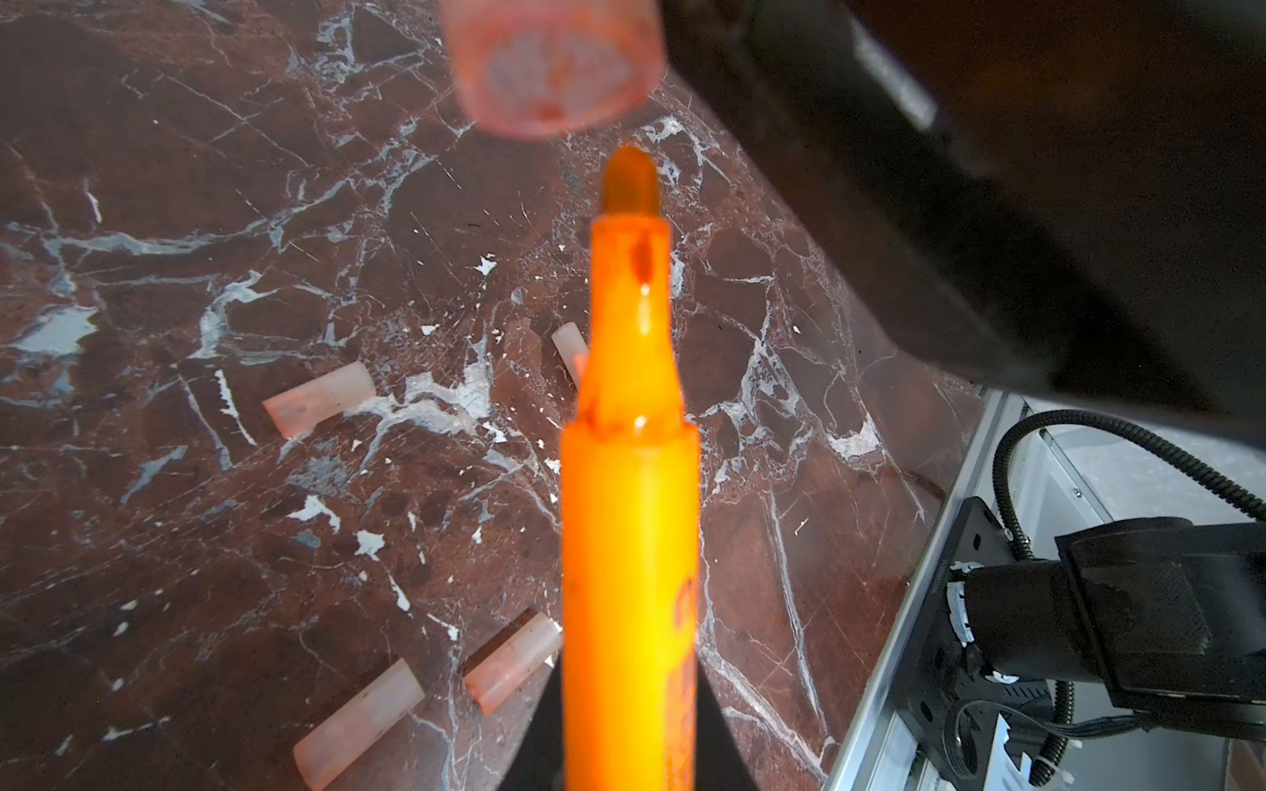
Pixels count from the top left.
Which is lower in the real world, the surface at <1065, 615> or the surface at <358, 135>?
surface at <358, 135>
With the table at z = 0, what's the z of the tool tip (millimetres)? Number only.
113
